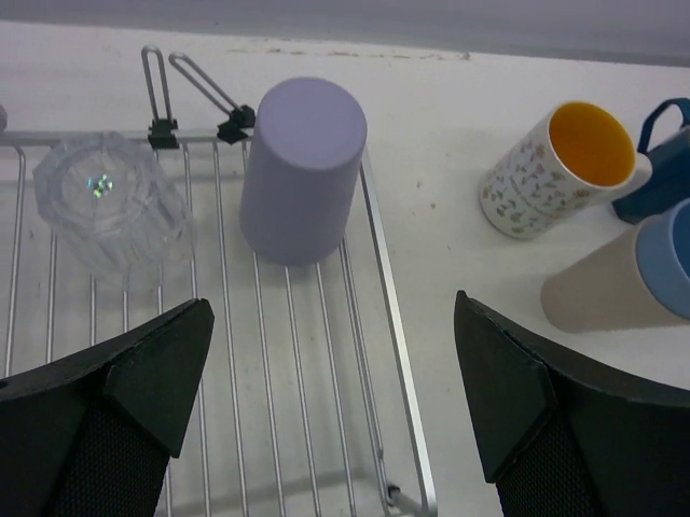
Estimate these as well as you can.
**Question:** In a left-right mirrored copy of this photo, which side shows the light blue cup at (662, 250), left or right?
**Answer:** left

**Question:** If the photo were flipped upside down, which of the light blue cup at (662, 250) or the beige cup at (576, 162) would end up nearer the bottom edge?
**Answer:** the beige cup

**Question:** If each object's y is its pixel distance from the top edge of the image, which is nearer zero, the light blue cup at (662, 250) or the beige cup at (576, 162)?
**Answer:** the beige cup

